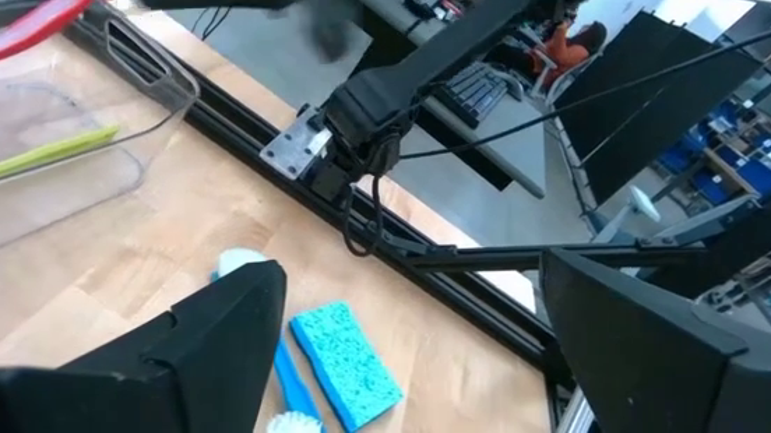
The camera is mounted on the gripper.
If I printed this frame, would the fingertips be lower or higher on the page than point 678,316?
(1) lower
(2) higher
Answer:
(2) higher
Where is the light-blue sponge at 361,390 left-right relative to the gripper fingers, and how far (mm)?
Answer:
15mm to the left
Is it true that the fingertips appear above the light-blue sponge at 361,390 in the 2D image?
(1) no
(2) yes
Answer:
(2) yes
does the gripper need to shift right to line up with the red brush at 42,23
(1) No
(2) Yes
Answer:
(1) No
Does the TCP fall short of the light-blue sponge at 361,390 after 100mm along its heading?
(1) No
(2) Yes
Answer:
(2) Yes
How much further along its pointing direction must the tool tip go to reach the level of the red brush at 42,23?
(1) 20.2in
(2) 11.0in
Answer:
(2) 11.0in
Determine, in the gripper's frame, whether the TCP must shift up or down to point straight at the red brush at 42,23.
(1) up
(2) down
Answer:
(1) up
